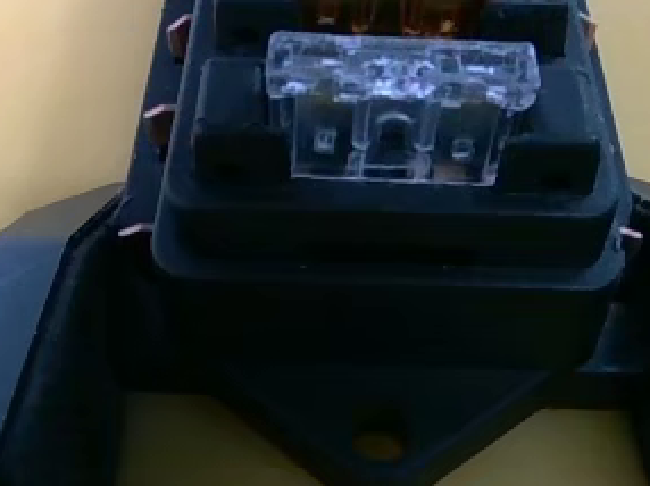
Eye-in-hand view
What is the position of the small purplish blade-type fuse expressed in the camera frame? Axes: x right, y down, z forward. Answer in inches.

(0.3, -0.1, 2.9)

